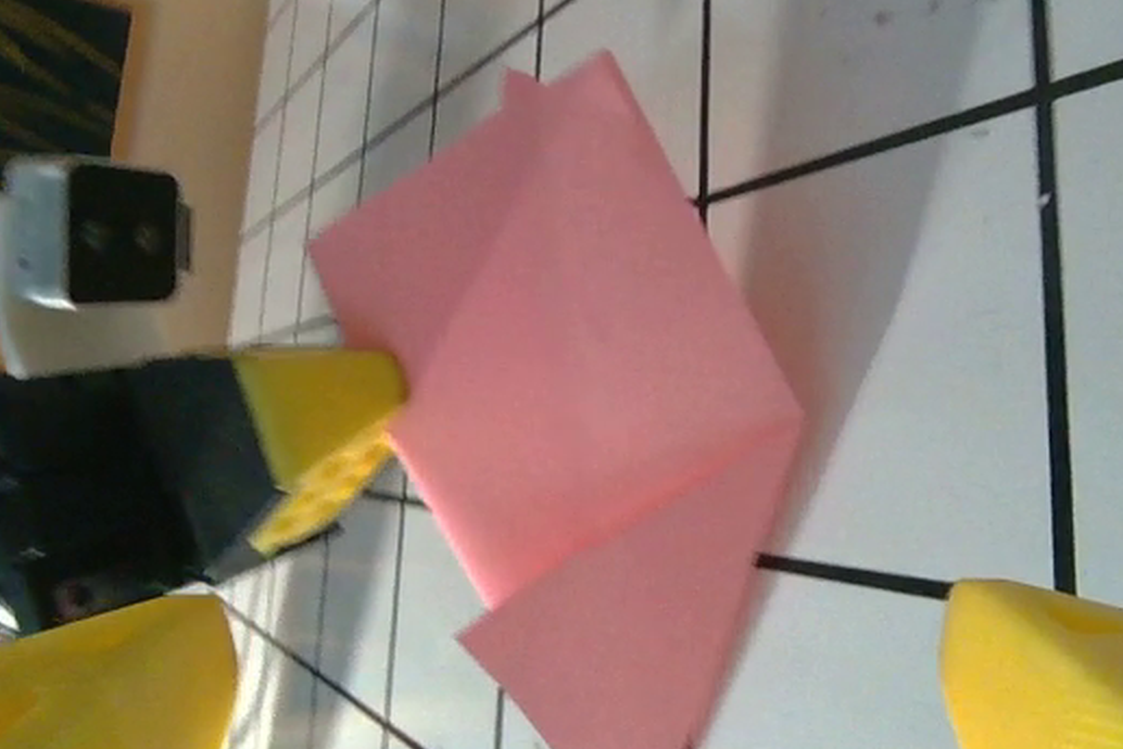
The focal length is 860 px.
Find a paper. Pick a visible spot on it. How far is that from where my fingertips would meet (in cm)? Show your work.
Where the fingertips would meet: pixel (580, 633), depth ≈ 9.3 cm
Paper: pixel (594, 433), depth ≈ 20.7 cm
Forward = object depth - fingertip depth = 20.7 - 9.3 = 11.4 cm
Right of the fingertips ≈ 0.6 cm
Down from the fingertips ≈ -0.7 cm
Straight-line distance = √(forward² + right² + down²) = √(11.4² + 0.6² + (-0.7)²) = 11.4 cm
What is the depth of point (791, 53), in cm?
23.1
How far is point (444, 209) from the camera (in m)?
0.213
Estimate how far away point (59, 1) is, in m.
0.775
